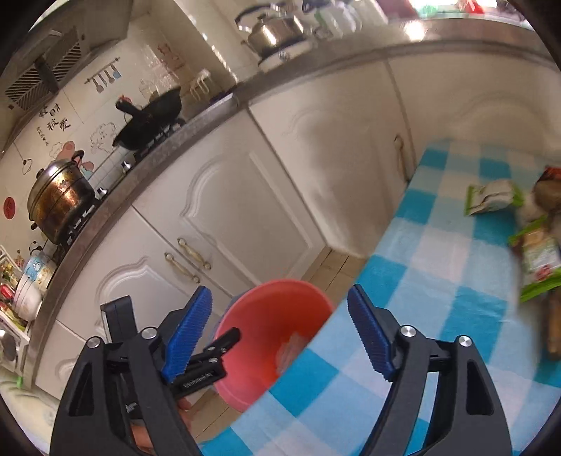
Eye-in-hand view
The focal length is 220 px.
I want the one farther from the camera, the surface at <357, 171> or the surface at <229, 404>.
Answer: surface at <357, 171>
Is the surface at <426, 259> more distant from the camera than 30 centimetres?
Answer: No
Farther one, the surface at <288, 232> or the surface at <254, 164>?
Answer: surface at <288, 232>
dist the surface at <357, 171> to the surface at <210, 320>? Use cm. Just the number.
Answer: 61.2
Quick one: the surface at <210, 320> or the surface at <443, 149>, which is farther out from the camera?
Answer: surface at <210, 320>
